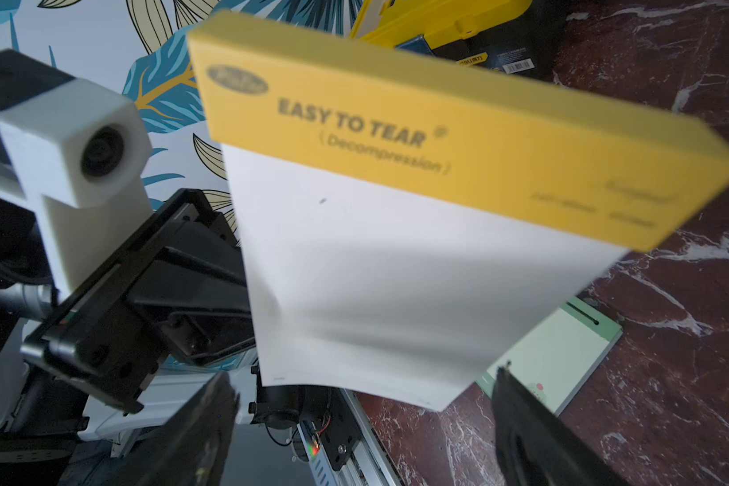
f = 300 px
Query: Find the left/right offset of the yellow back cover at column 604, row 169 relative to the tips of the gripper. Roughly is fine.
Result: 4 centimeters right
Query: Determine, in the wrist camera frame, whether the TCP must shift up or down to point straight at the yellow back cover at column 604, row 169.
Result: up
